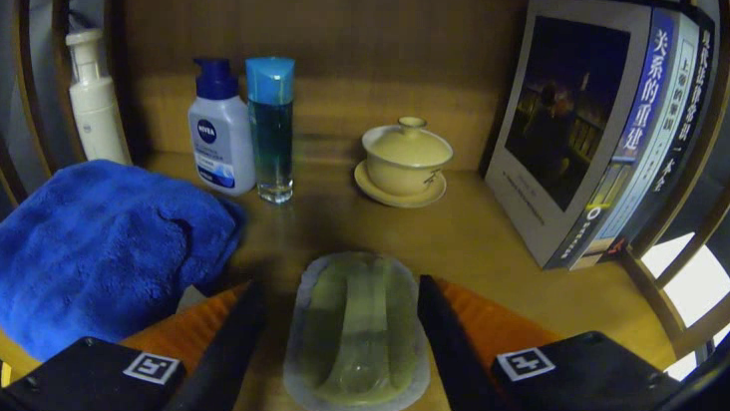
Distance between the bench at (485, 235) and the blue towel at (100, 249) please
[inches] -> about 11.5 inches
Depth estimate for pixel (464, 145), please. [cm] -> about 36.6 centimeters
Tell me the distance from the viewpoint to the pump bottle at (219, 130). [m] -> about 0.242 meters
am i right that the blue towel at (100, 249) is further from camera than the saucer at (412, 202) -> no
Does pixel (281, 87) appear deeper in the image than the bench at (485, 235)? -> no
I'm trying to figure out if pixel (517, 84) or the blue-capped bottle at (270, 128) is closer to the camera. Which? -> the blue-capped bottle at (270, 128)
